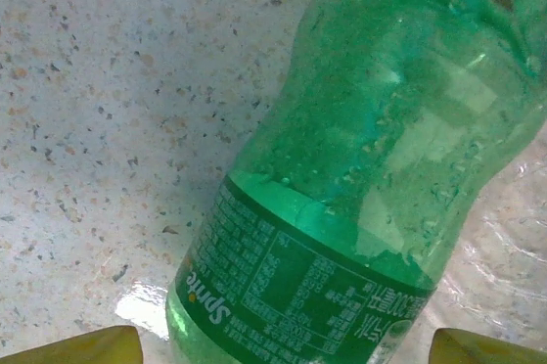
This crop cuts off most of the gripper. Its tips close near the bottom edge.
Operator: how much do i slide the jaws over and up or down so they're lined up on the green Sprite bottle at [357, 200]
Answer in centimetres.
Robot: right 1cm / up 4cm
